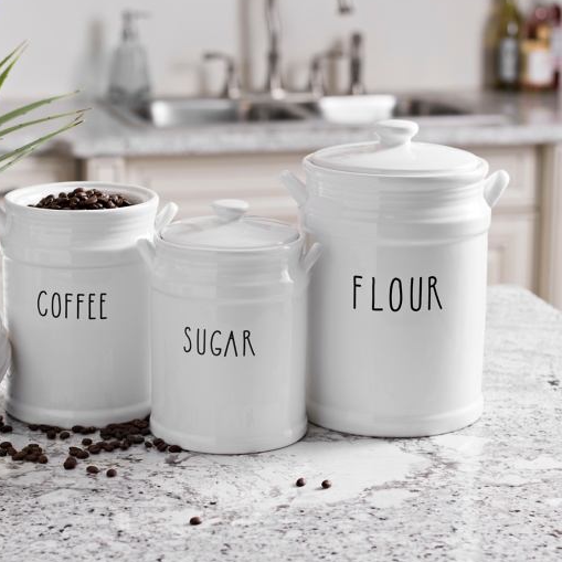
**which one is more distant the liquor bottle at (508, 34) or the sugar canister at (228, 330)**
the liquor bottle

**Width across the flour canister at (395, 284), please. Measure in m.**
0.16m

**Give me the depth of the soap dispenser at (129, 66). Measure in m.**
3.00m

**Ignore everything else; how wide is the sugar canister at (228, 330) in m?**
0.13m

